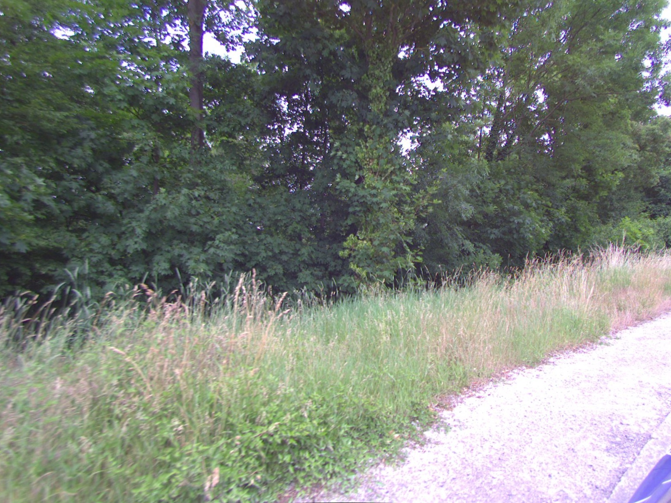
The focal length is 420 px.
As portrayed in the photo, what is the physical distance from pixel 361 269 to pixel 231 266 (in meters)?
3.14

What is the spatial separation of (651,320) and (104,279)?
31.6ft

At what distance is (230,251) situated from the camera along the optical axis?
8726mm

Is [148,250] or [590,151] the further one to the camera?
[590,151]

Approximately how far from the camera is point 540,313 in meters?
5.84

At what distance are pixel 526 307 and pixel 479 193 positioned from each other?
881 cm

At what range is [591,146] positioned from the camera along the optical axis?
13462 mm

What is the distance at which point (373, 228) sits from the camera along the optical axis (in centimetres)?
829

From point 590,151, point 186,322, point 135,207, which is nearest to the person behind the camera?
point 135,207

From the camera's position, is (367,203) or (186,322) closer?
(367,203)

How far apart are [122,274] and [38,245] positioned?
54.2 inches

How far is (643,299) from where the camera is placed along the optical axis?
8113 millimetres

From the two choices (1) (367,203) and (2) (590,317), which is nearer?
(2) (590,317)

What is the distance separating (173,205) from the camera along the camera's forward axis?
7284 millimetres

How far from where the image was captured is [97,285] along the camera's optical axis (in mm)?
7393

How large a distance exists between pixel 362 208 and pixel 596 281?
559cm

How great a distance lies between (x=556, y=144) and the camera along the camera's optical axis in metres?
14.8

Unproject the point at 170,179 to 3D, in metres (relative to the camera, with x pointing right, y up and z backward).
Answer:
(-3.32, 1.41, -8.46)

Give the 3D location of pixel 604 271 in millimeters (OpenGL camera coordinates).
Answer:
(6484, -469, -9871)

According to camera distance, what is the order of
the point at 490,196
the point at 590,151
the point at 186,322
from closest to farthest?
the point at 186,322 < the point at 490,196 < the point at 590,151

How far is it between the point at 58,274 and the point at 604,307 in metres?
9.17

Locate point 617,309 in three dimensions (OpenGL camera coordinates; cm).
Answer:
(516, -103, -751)

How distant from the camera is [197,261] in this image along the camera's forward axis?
757 cm
